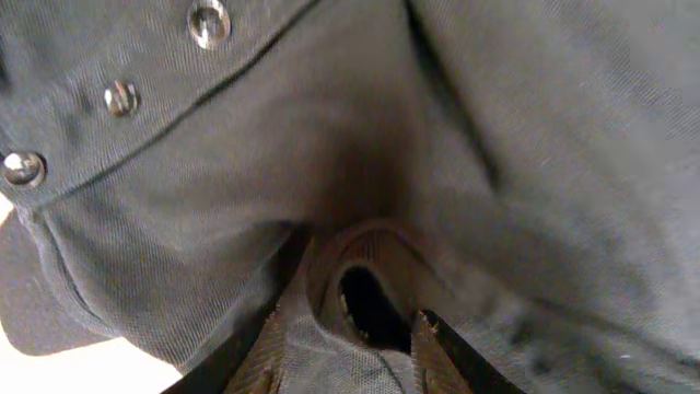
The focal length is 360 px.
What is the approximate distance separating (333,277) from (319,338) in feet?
0.068

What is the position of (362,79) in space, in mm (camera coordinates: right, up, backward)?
(3, 35, -104)

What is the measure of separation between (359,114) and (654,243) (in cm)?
9.9

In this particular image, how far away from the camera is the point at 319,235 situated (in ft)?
0.378

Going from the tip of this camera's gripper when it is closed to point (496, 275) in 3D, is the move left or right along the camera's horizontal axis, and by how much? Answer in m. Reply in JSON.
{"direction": "right", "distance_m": 0.049}

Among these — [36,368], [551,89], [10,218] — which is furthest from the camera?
[36,368]

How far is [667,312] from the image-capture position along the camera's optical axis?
11.0 centimetres

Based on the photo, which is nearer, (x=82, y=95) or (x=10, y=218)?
(x=82, y=95)

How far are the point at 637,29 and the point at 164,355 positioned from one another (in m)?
0.163

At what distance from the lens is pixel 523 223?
0.368 feet

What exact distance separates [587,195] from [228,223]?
0.372ft

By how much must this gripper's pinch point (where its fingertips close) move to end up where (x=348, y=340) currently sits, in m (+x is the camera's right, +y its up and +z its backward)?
(0.000, -0.010, -0.014)

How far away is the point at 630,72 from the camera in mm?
95

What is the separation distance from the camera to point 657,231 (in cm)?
10.7

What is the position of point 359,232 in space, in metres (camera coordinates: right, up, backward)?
(0.002, -0.011, -0.113)

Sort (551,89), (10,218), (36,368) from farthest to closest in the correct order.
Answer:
(36,368), (10,218), (551,89)

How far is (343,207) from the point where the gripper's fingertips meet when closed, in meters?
0.036

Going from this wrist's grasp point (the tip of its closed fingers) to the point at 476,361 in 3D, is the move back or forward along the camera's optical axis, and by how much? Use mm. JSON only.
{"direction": "back", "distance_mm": 31}

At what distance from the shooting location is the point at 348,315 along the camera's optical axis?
109 mm

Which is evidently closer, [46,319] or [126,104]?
[126,104]

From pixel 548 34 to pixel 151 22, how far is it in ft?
0.356

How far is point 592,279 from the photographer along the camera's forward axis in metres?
0.113

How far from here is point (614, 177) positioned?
10.5 centimetres

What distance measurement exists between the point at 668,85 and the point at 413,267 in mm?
86

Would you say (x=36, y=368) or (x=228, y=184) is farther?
(x=36, y=368)

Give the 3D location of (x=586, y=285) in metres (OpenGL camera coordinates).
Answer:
(0.076, -0.028, -0.114)

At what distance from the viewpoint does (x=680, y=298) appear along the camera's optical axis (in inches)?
4.30
